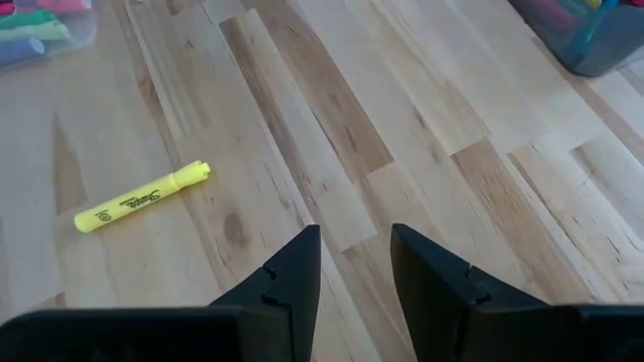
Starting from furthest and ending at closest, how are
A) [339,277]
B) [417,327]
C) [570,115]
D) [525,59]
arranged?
[525,59]
[570,115]
[339,277]
[417,327]

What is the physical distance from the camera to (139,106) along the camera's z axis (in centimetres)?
33.1

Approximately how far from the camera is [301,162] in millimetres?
297

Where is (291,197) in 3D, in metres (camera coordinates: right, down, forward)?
(-0.032, 0.013, 0.287)

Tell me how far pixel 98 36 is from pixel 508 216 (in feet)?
1.523

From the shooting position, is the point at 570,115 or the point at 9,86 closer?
the point at 570,115

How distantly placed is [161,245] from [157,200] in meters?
0.040

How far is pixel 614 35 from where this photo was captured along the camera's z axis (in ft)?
0.944

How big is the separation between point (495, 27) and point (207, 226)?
33.8 cm

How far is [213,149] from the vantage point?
30.8cm

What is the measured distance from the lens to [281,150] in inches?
11.88

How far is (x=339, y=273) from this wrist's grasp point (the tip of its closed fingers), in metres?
0.164

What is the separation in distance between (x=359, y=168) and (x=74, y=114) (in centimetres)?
30.1

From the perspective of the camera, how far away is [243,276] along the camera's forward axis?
0.883 feet

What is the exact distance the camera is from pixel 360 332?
248 mm

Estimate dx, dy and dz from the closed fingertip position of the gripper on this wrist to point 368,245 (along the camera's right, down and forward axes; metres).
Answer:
(0.023, 0.034, 0.159)

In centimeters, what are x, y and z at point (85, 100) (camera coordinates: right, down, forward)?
(-25.6, -8.7, 33.9)

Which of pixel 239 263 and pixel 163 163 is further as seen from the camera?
pixel 163 163

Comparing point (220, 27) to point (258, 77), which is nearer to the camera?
point (258, 77)

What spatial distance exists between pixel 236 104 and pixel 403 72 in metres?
0.166

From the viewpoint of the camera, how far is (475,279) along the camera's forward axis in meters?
0.067

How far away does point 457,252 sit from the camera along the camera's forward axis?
26.0 centimetres

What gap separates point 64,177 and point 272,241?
0.219 meters

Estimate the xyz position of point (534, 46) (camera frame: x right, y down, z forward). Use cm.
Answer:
(20.1, -13.2, 31.3)

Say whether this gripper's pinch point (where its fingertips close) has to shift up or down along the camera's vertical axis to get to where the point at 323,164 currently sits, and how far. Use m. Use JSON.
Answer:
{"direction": "up", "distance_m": 0.035}

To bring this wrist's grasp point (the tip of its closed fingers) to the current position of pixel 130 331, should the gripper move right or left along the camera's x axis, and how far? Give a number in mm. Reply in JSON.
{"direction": "left", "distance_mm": 32}

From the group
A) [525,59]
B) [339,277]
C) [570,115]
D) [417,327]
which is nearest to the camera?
[417,327]
